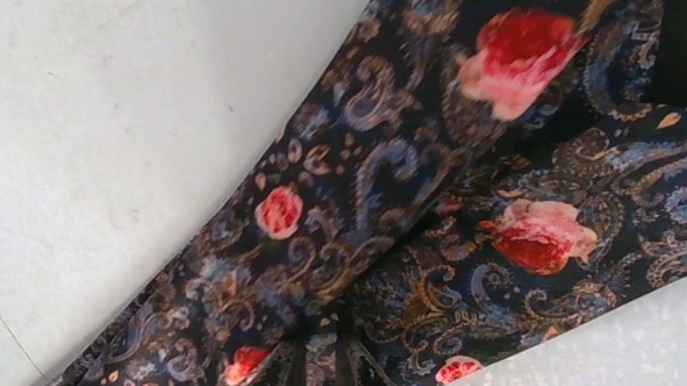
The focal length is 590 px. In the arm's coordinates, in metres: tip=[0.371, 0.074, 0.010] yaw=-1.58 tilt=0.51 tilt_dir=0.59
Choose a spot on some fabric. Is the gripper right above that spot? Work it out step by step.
Fabric: at (475, 197)
Where the gripper would land: (319, 346)
Gap right in the image ≈ 0.035 m
Gap up in the image ≈ 0.042 m
Image right, in the arm's axes = (cos(yaw), sin(yaw)) = (cos(-1.58), sin(-1.58)) = (-0.009, -1.000)
Image up, in the arm's axes = (-sin(yaw), cos(yaw)) = (1.000, -0.009)
Move = gap right × image right + gap up × image up = 0.035 × (-0.009, -1.000) + 0.042 × (1.000, -0.009) = (0.042, -0.035) m
Target = tip + move = (0.371, 0.074) + (0.042, -0.035) = (0.413, 0.039) m
Distance to move = √(0.042² + (-0.035)²) = 0.055 m
Lined up (within 0.02 m)? 0.055 ≥ 0.02, so no
